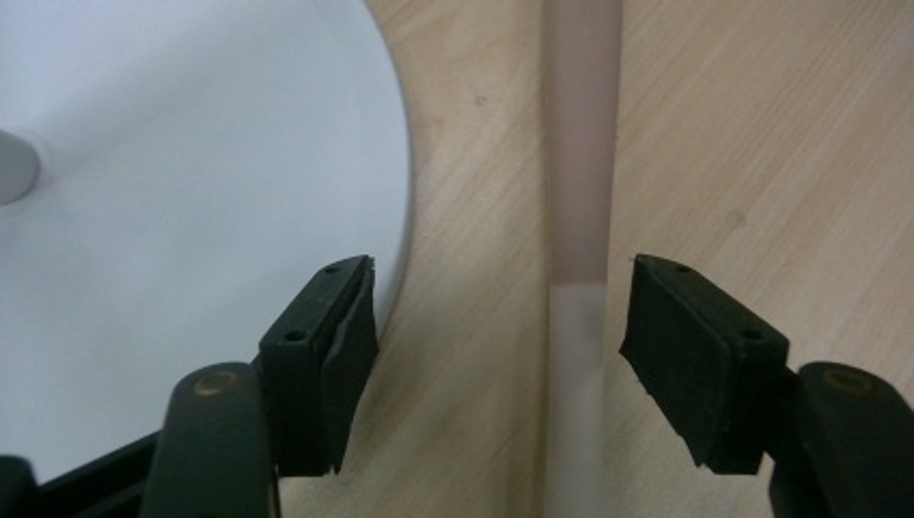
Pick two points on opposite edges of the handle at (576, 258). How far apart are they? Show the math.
Physical size ≈ 1.7 cm
Edges: (548, 258), (606, 258)
Size in the image = 606 - 548 = 58 px
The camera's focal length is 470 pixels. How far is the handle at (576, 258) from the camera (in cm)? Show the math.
Distance from the camera = focal length × physical size / size in the image = 470 × 1.7 / 58 = 13.8 cm
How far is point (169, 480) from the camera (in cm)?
4.8
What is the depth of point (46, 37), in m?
0.12
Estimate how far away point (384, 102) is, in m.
0.12
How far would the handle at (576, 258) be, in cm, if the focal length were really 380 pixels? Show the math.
Distance from the camera = focal length × physical size / size in the image = 380 × 1.7 / 58 = 11.1 cm
